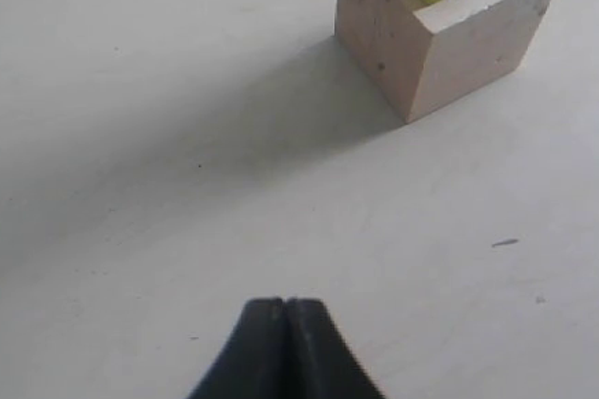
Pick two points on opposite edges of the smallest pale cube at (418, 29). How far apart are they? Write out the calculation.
Physical span ≈ 10.9 cm
Opposite edges: (335, 24), (532, 36)
Apparent span = √((532 - 335)² + (36 - 24)²) = 197 px
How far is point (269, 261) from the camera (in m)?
0.34
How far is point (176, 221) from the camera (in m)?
0.35
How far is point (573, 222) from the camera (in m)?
0.35
